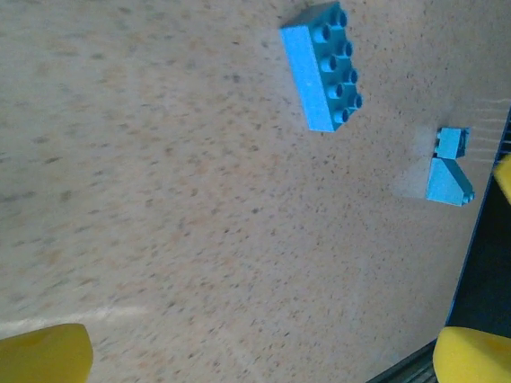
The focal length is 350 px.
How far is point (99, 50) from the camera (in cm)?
12.8
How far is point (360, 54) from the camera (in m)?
0.243
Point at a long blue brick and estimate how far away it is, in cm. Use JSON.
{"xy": [317, 45], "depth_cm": 18.2}
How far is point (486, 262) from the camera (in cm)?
63.2
